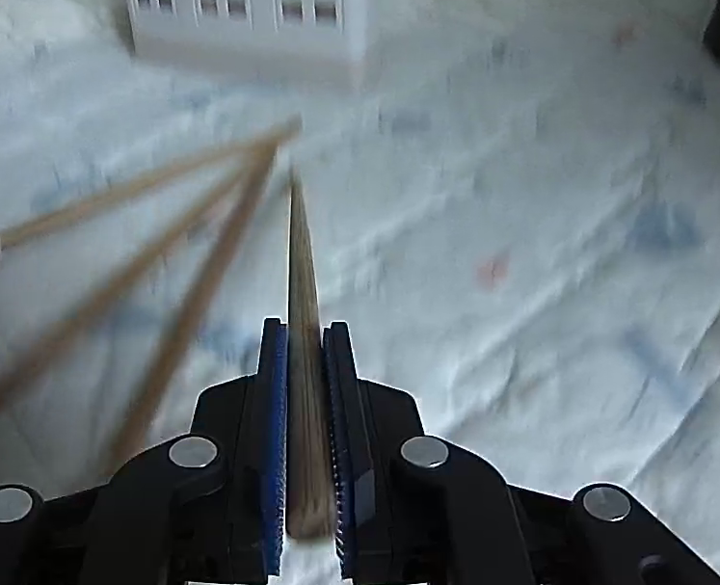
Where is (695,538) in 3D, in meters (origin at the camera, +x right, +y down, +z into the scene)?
(0.112, 0.086, 0.163)

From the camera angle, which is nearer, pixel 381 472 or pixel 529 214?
pixel 381 472

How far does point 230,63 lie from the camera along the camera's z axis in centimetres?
38.1

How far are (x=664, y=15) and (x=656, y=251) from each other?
302 mm

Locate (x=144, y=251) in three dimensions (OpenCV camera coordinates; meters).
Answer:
(-0.098, -0.017, 0.259)

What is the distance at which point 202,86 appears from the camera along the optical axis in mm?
376

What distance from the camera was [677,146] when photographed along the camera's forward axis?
0.32 meters

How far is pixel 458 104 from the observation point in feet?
1.17

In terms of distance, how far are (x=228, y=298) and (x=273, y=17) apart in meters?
0.21

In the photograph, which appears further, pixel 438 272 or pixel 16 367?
pixel 438 272

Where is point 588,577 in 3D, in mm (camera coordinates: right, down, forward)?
(28, 36, 63)

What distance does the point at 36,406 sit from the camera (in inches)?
7.78

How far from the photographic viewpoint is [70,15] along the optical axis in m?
0.45

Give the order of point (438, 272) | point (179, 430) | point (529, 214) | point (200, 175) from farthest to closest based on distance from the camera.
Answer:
point (200, 175) → point (529, 214) → point (438, 272) → point (179, 430)

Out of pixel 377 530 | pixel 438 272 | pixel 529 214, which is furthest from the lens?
pixel 529 214

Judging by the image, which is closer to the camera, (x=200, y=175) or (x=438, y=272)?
(x=438, y=272)

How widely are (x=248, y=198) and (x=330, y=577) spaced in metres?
0.19

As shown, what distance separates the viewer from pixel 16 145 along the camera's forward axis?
1.063 ft

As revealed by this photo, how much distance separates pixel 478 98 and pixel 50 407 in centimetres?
30.5

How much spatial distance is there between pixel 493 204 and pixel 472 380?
106 mm

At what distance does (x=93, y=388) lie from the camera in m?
0.20

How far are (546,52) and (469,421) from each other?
33.4cm

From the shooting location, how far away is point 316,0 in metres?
0.34
